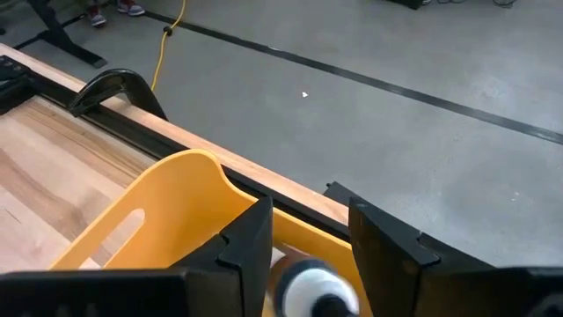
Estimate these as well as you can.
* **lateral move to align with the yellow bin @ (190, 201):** left by 0.077 m
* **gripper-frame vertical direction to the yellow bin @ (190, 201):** down
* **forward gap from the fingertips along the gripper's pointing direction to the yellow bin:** 0.078 m
